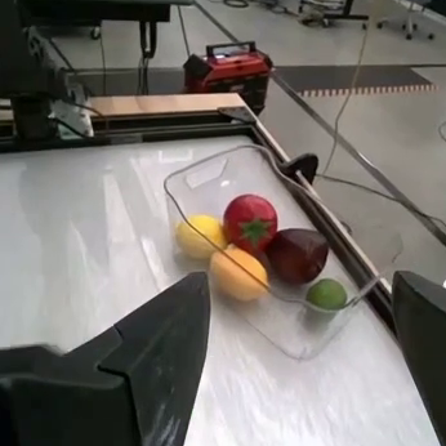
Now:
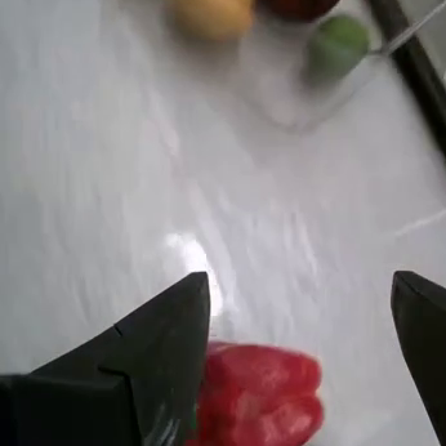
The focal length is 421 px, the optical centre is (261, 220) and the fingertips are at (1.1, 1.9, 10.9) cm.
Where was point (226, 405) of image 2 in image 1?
out of view
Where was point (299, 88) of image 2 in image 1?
[304, 328]
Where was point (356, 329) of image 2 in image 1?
out of view
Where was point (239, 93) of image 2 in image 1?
[262, 336]
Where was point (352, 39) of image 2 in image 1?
[333, 296]
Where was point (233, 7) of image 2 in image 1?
[254, 282]
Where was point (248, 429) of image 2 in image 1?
out of view
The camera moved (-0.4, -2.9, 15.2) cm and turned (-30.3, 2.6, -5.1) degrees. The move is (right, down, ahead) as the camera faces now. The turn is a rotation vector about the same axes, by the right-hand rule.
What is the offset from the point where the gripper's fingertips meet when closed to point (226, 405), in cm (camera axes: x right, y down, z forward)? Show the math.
Same point in image 1: out of view, so can't triangulate
Depth by eye: about 19.1 cm
Right of the camera = (x - centre x) * depth / focal length = (226 - 261) * 19.1 / 421 = -1.6 cm
Down from the camera = (y - centre y) * depth / focal length = (405 - 220) * 19.1 / 421 = 8.4 cm
From the fingertips = (right, down, depth) - fingertips = (-1.6, 8.4, 19.1) - (1.1, 1.9, 10.9) = (-2.7, 6.5, 8.2) cm
Between the fingers? no
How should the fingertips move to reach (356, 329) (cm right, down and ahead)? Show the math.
Same point in image 1: out of view, so can't triangulate
Depth by eye: about 28.5 cm
Right of the camera = (x - centre x) * depth / focal length = (356 - 261) * 28.5 / 421 = 6.4 cm
Down from the camera = (y - centre y) * depth / focal length = (329 - 220) * 28.5 / 421 = 7.4 cm
From the fingertips = (right, down, depth) - fingertips = (6.4, 7.4, 28.5) - (1.1, 1.9, 10.9) = (5.3, 5.5, 17.6) cm
Between the fingers? no
